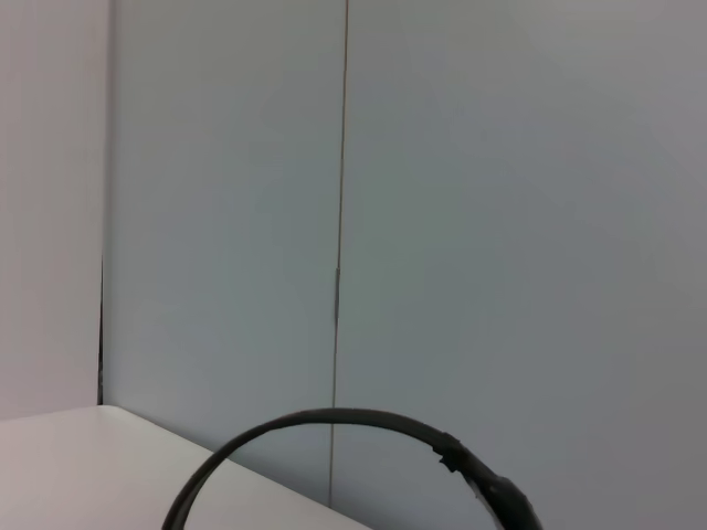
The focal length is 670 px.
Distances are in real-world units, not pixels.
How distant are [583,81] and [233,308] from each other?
15.63 inches

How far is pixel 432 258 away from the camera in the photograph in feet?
1.63

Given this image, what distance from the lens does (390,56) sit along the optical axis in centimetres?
51.9

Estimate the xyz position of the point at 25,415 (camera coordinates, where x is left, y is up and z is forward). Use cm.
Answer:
(38.0, -16.9, 76.6)

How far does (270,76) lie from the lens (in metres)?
0.62

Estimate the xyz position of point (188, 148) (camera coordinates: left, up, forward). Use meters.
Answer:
(0.181, 0.124, 0.704)

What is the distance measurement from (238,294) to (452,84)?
0.995ft

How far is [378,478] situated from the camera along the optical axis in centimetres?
54.3

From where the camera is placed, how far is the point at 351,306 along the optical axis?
55.8 centimetres

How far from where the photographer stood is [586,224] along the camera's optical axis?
40.7 centimetres

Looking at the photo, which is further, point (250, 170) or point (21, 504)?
point (250, 170)

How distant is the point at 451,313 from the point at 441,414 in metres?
0.08

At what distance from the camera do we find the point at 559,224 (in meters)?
0.42

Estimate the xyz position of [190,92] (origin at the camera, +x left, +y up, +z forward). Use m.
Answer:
(0.177, 0.181, 0.698)

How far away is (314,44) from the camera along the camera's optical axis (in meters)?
0.58

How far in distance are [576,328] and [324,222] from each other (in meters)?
0.24

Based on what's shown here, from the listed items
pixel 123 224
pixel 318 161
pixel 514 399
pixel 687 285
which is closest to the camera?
pixel 687 285

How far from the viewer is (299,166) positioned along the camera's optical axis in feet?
1.95

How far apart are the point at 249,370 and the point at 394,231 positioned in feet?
0.74

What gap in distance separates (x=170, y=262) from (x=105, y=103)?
219 millimetres

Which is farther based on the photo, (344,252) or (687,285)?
(344,252)

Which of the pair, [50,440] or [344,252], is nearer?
[344,252]

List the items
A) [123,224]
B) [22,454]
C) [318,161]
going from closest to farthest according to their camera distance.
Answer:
[318,161] → [22,454] → [123,224]
